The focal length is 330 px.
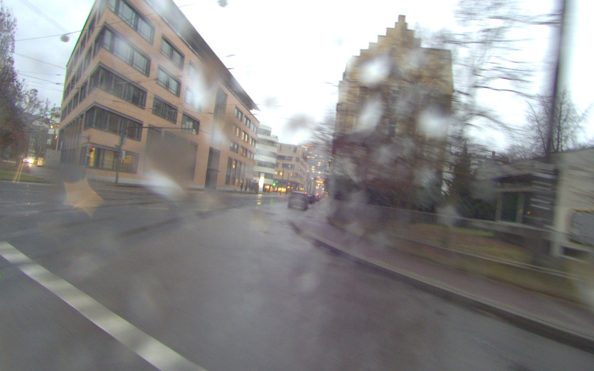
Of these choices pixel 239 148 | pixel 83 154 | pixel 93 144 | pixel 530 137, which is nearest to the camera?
pixel 530 137

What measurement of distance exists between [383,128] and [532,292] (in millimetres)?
6669

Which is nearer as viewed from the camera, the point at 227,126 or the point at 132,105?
the point at 132,105

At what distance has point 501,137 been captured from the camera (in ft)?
36.3

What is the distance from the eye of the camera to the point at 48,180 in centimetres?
2359

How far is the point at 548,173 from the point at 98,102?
33698mm

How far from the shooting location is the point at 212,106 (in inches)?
2225

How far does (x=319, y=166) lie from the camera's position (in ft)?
55.0

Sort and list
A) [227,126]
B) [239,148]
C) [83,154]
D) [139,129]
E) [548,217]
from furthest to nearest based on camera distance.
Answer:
[239,148] → [227,126] → [139,129] → [83,154] → [548,217]

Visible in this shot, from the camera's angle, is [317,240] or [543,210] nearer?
[543,210]

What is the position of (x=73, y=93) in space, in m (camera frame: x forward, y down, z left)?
(47.34, -12.46, 31.56)

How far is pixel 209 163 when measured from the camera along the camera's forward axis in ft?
208

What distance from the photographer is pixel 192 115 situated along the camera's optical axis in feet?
161

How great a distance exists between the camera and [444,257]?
8.56 metres

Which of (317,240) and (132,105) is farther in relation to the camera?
(132,105)

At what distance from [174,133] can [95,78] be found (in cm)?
1346

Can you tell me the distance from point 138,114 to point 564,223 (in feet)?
124

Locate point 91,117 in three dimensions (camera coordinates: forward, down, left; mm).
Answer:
(31773, -6222, 19536)

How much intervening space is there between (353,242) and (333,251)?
4.76ft

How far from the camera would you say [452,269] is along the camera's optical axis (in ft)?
26.2

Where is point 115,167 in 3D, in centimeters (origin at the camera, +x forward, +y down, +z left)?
(3437, -177, 1867)

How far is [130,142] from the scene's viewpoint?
35.4m

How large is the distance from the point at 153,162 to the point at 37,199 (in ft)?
99.6
